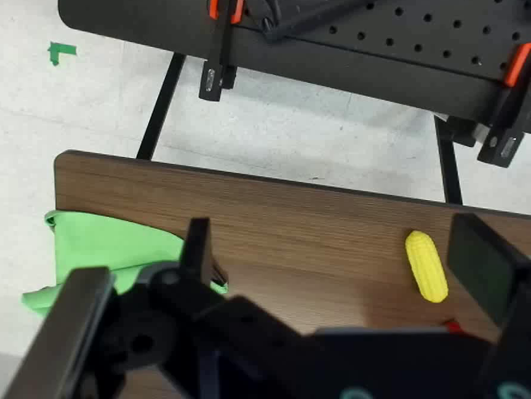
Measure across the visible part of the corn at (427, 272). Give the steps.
Actual span: about 9.2 cm
Endpoints: (414, 229), (437, 303)
Span in pixels = sqrt((437 - 414)^2 + (303 - 229)^2) = 77 px
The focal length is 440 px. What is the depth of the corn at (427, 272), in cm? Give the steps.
Distance from the camera = focal length * actual span / span in pixels = 440 * 9.2 / 77 = 52.6 cm
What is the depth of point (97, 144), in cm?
136.2
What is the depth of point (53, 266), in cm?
154.1
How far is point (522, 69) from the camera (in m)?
0.41
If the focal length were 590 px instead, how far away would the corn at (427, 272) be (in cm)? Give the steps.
Distance from the camera = focal length * actual span / span in pixels = 590 * 9.2 / 77 = 70.5 cm
